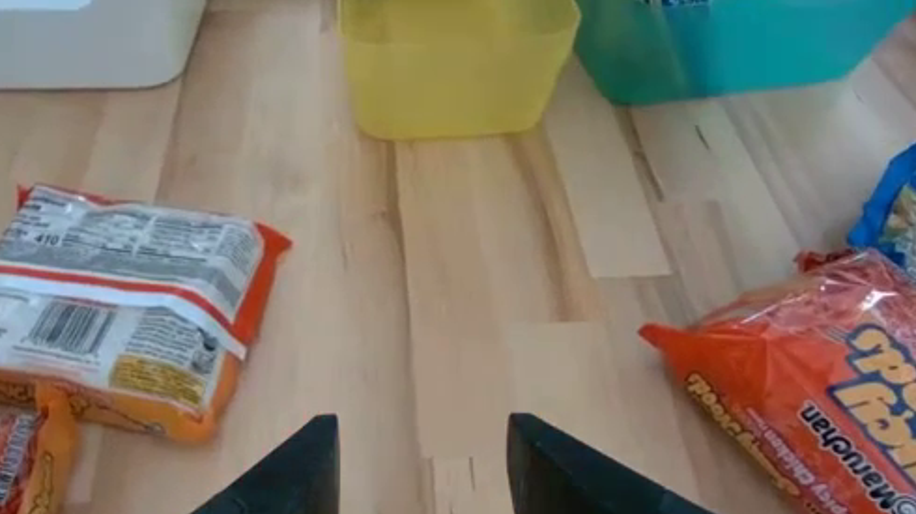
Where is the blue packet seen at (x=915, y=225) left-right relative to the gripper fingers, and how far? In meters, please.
Right: 0.247 m.
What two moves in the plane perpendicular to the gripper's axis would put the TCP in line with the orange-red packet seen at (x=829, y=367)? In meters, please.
Right: 0.159 m; down: 0.035 m.
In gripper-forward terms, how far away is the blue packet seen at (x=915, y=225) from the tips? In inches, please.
7.5 in.
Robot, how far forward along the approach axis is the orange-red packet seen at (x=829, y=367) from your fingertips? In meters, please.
0.110 m.
